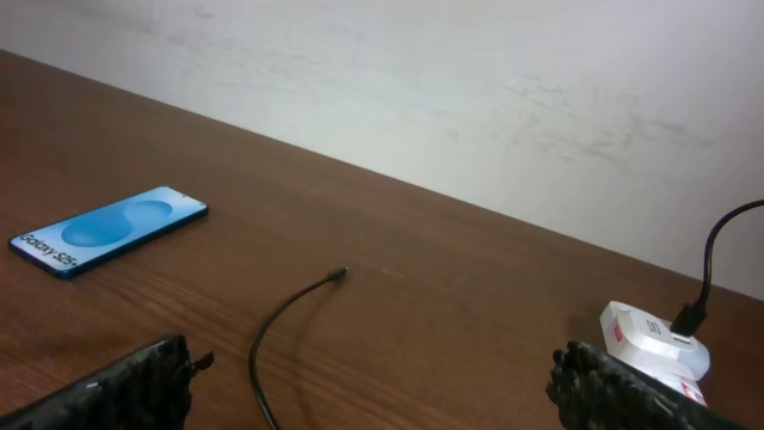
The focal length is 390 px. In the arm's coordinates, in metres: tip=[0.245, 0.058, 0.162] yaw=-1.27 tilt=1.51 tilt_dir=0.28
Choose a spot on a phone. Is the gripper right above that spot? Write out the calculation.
Phone: at (73, 245)
Where the gripper would land: below the image
Gap right in the image ≈ -0.246 m
Gap up in the image ≈ 0.222 m
Image right, in the arm's axes = (cos(yaw), sin(yaw)) = (cos(-1.27), sin(-1.27)) = (0.296, -0.955)
Image up, in the arm's axes = (-sin(yaw), cos(yaw)) = (0.955, 0.296)
Move = gap right × image right + gap up × image up = -0.246 × (0.296, -0.955) + 0.222 × (0.955, 0.296) = (0.139, 0.301) m
New position = tip + move = (0.245, 0.058) + (0.139, 0.301) = (0.384, 0.359) m
Length of the move = √(0.139² + 0.301²) = 0.332 m
Lined up (within 0.02 m)? 0.332 ≥ 0.02, so no
